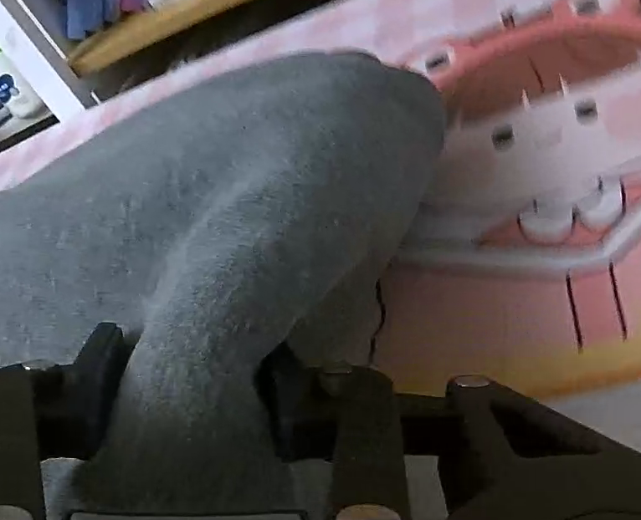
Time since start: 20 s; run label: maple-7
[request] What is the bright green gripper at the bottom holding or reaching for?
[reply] The gripper is black, and it's at grey fabric.
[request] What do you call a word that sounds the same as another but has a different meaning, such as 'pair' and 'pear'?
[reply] Such a word is called a homophone.
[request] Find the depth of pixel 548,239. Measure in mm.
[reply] approximately 201 millimeters
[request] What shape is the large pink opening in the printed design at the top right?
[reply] It is rounded, like part of an oval.
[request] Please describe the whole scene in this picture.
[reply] A black gripper at the bottom of the view is close to a bunched piece of grey fabric. The fabric lies over a pink surface with a checked pattern and a large cartoon-like design. A wooden shelf edge with some coloured items on it can be seen at the top left.
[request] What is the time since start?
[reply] The time since start is 20 s.
